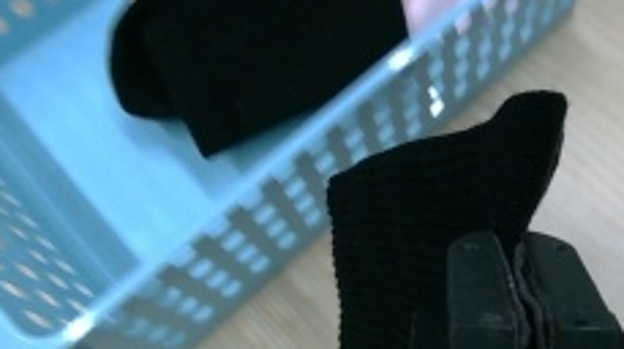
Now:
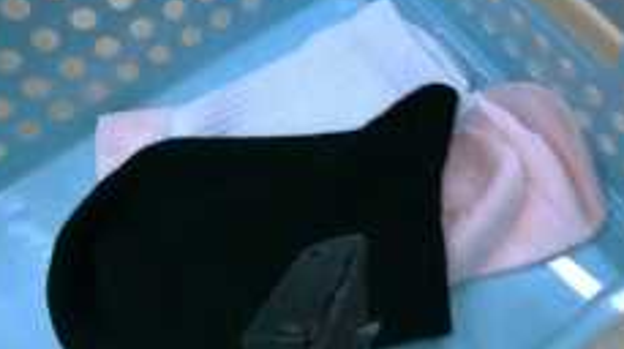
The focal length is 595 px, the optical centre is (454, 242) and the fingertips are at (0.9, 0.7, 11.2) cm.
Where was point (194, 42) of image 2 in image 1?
out of view
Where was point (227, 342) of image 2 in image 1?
[250, 82]
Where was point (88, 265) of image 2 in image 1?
[139, 44]
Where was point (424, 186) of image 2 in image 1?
out of view
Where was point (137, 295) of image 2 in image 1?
[179, 55]
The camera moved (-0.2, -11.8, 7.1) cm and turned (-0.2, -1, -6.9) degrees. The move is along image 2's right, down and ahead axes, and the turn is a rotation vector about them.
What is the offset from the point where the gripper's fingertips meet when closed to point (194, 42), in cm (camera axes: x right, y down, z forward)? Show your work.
Same point in image 1: out of view, so can't triangulate
Depth ≈ 25.6 cm
Right of the camera = (x - centre x) * depth / focal length = (194 - 454) * 25.6 / 595 = -11.2 cm
Down from the camera = (y - centre y) * depth / focal length = (42 - 242) * 25.6 / 595 = -8.6 cm
Offset = (right, down, depth) - fingertips = (-11.2, -8.6, 25.6) - (0.9, 0.7, 11.2) = (-12.1, -9.3, 14.4) cm
Would closing now pinch that exact spot? no
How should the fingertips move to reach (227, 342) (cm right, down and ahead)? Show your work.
Same point in image 1: (250, 82)
Lens distortion: small
With the camera's turn undone = (250, 82) rotated by (0.2, 1, 6.9) degrees = (282, 58)
Shift in y = 58 - 342 = -284 px
Pixels from centre = 58 - 242 = -184 px
Depth = (focal length * move down - pixels from centre * move ahead) / shift = (595 * (-11.8) - (-184) * 7.1) / (-284) = (-7021 - (-1306.4)) / (-284) = -5714.6 / (-284) = 20.1 cm
Right of the camera = (x - centre x) * depth / focal length = (227 - 454) * 20.1 / 595 = -7.7 cm
Down from the camera = (y - centre y) * depth / focal length = (342 - 242) * 20.1 / 595 = 3.4 cm
Offset = (right, down, depth) - fingertips = (-7.7, 3.4, 20.1) - (0.9, 0.7, 11.2) = (-8.6, 2.7, 8.9) cm
Would closing now pinch that exact spot? no
